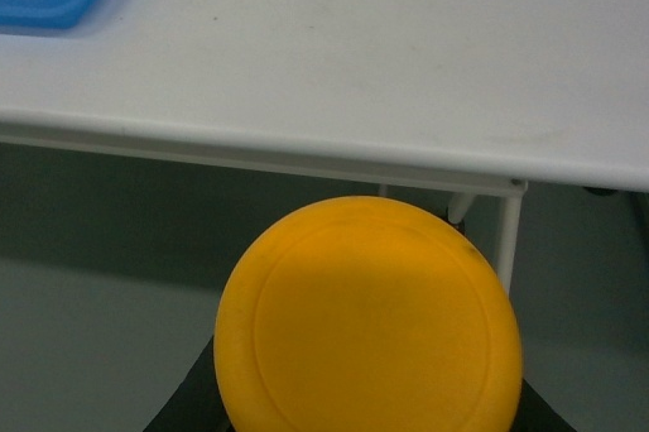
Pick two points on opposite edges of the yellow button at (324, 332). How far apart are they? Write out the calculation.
Physical size ≈ 4.0 cm
Edge pixels: (215, 332), (519, 332)
Size in pixels = 519 - 215 = 304 px
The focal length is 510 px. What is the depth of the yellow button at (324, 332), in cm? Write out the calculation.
Depth = focal length · physical size / size in pixels = 510 · 4.0 / 304 = 6.7 cm
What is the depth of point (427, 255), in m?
0.07
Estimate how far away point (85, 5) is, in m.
0.51
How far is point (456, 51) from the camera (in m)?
0.47
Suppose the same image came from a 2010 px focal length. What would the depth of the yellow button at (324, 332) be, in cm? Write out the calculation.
Depth = focal length · physical size / size in pixels = 2010 · 4.0 / 304 = 26.4 cm
